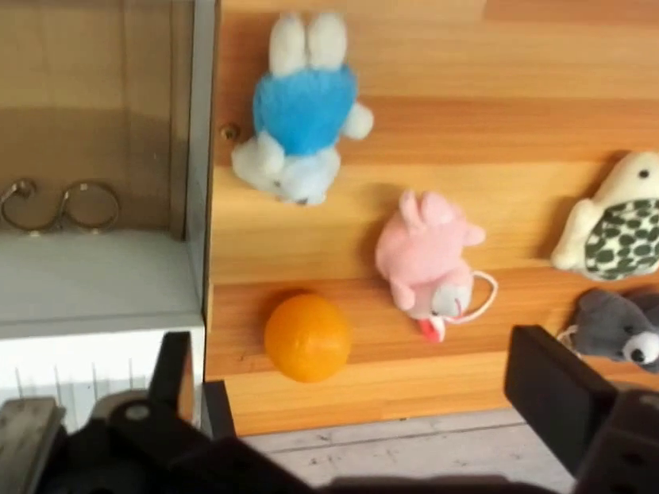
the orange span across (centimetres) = 4
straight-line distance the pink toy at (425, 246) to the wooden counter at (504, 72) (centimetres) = 8
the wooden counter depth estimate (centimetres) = 25
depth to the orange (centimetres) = 28
